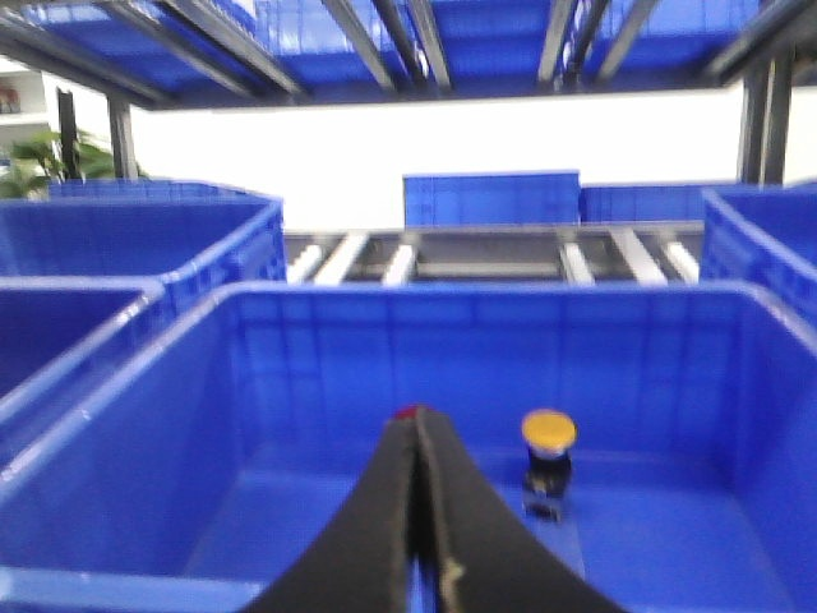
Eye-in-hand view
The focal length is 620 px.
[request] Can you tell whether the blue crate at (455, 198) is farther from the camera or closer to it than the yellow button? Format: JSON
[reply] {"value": "farther"}
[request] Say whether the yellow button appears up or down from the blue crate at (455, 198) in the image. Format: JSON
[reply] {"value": "down"}
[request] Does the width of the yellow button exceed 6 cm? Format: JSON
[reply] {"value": false}
